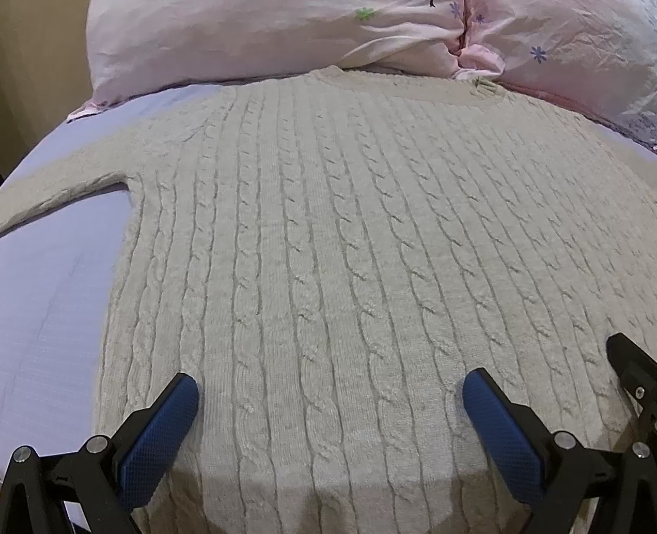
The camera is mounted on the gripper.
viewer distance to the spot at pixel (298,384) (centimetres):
11
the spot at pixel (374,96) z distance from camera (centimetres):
28
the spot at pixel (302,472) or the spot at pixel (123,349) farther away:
spot at pixel (123,349)
